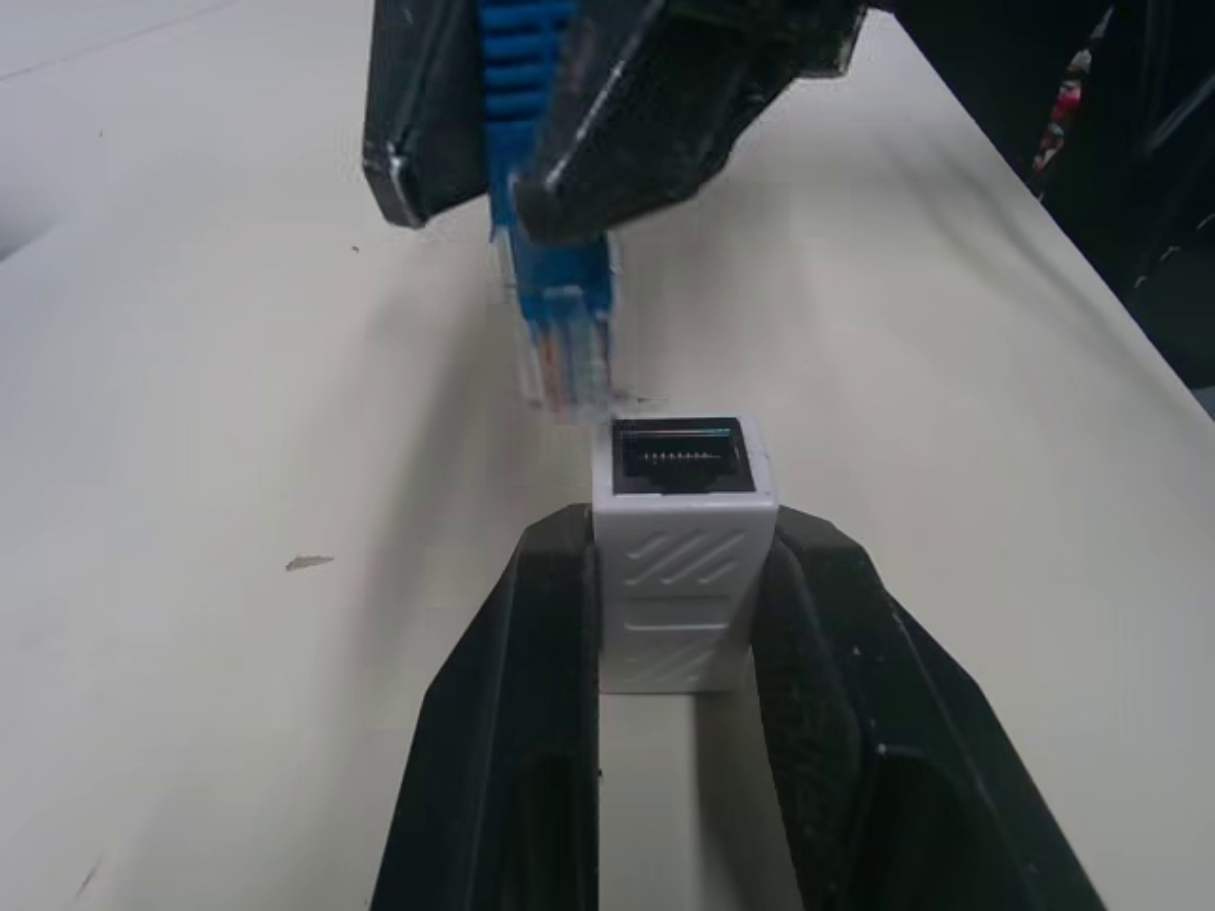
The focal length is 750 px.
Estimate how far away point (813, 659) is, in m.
0.07
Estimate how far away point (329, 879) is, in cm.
8.6
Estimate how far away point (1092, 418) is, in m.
0.16
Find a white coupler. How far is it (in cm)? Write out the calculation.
Location: (682, 501)
Opposite edges: (598, 554), (766, 554)
Span in the image = 766 - 598 = 168 px
Physical span ≈ 1.8 cm
Depth = focal length × physical span / span in the image = 750 × 1.8 / 168 = 8.0 cm
